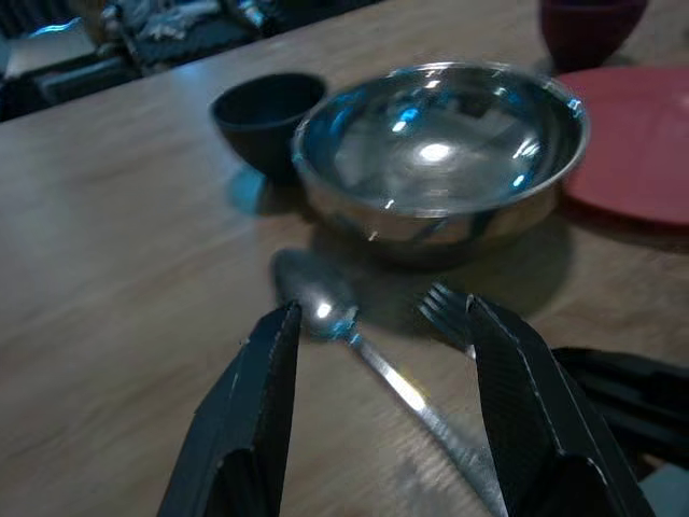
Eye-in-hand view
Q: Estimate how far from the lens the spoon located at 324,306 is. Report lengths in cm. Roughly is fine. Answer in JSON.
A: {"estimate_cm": 23}
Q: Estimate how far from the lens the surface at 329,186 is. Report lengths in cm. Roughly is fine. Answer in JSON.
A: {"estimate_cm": 22}
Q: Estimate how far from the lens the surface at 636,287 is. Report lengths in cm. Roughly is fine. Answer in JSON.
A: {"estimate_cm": 22}
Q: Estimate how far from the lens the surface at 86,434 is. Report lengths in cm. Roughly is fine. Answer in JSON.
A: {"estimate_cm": 21}
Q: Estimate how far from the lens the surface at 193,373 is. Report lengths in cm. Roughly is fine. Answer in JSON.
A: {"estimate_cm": 22}
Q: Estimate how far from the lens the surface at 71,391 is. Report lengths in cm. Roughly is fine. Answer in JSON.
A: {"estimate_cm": 23}
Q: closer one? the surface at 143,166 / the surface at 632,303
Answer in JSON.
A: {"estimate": "surface at 632,303"}
